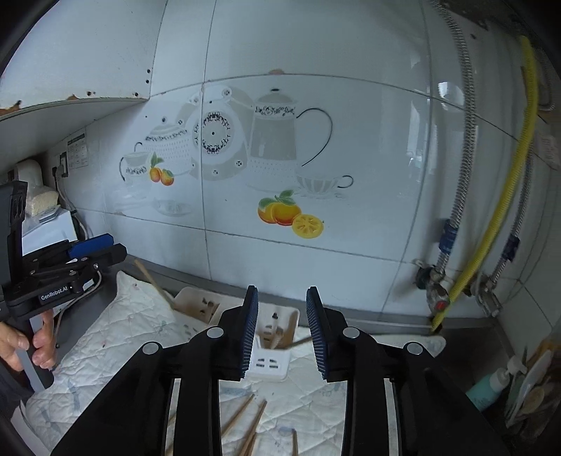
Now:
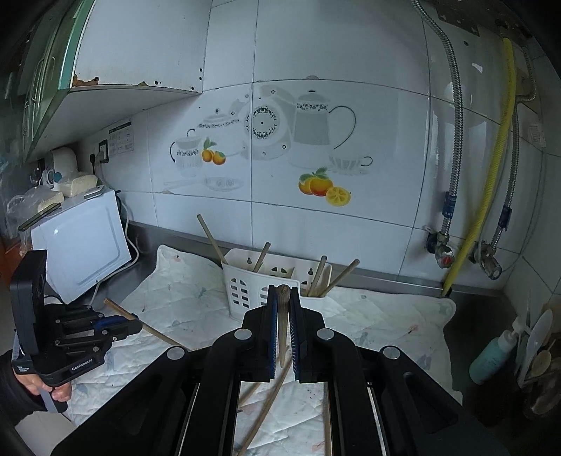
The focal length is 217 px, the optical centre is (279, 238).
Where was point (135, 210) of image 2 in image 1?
[94, 231]
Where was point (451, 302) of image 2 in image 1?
[441, 339]
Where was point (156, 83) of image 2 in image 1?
[89, 94]
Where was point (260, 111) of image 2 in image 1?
[211, 118]
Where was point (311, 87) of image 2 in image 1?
[274, 85]
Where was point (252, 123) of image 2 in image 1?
[202, 134]
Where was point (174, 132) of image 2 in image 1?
[123, 146]
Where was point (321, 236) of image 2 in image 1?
[288, 271]
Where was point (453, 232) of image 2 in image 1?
[450, 265]
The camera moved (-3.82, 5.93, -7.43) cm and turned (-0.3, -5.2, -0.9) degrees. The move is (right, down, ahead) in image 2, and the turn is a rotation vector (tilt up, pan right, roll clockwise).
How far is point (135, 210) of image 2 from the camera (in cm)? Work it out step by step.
Match in image 1: (94, 231)
Lens distortion: too large to triangulate
Estimated depth ≈ 60.9 cm
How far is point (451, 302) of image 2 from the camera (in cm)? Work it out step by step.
Match in image 1: (441, 339)
Lens distortion: too large to triangulate
Estimated depth ≈ 34.2 cm
